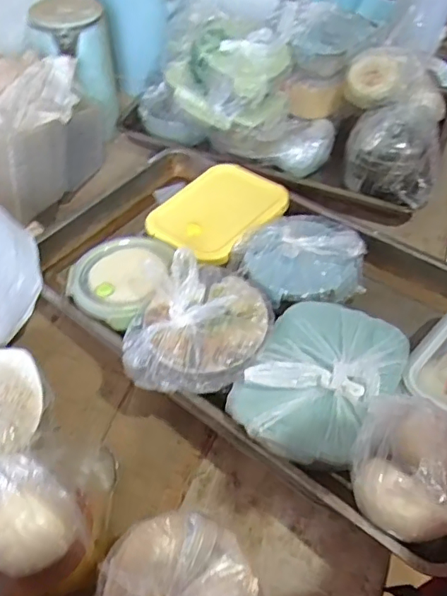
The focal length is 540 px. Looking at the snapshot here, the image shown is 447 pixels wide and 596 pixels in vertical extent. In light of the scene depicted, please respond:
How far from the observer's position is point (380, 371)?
0.58m

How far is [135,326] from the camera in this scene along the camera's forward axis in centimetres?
62.8

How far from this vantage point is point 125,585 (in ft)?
1.52

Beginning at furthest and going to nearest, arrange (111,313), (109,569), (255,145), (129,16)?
(129,16) > (255,145) > (111,313) > (109,569)

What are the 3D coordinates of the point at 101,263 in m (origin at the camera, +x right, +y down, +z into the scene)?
(-0.171, -0.047, 0.749)

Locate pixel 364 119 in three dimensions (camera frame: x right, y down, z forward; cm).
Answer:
(22.7, -28.5, 91.6)

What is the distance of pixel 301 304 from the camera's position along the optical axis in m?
0.66

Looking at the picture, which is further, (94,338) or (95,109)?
(95,109)

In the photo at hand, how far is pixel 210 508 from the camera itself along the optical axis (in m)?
0.59

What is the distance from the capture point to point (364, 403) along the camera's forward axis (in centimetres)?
54.2

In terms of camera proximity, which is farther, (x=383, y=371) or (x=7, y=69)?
(x=7, y=69)

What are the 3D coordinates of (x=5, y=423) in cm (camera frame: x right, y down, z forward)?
(-24.8, 14.2, 58.6)

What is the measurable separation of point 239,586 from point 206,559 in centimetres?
3.7

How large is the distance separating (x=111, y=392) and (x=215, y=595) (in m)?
0.31

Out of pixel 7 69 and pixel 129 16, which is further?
pixel 129 16

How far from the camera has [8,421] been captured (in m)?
0.59

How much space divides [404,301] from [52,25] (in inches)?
28.61

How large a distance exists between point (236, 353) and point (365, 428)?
6.18 inches

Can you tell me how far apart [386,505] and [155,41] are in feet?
3.08

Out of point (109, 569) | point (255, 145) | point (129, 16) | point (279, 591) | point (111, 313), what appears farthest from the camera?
point (129, 16)

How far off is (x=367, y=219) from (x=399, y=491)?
21.16 inches

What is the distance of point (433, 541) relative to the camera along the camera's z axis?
0.47 metres

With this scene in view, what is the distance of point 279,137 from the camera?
36.85 inches
